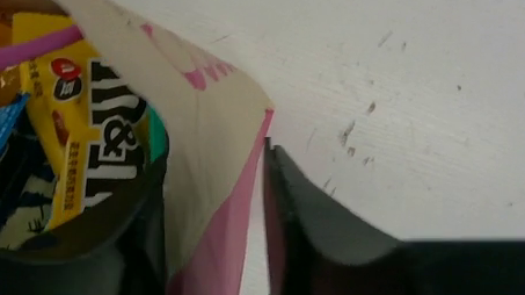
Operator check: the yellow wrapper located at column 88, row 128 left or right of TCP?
left
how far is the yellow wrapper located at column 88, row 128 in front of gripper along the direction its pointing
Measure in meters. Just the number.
0.03
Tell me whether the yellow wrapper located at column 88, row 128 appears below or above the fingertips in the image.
above
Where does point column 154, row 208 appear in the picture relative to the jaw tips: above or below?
below
